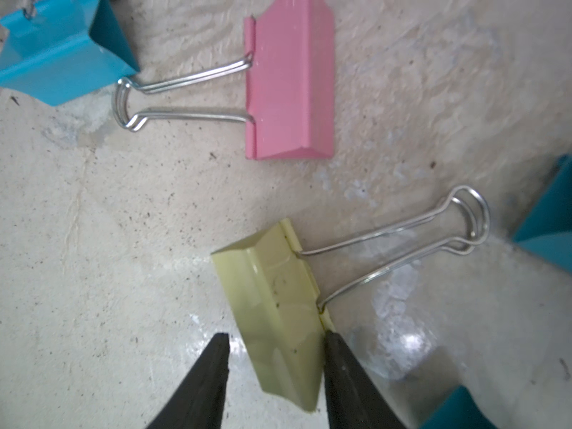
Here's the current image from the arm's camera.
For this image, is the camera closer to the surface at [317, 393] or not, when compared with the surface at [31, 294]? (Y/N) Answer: Y
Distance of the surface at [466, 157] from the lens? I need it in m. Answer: 0.091 m
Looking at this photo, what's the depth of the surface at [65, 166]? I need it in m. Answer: 0.118 m
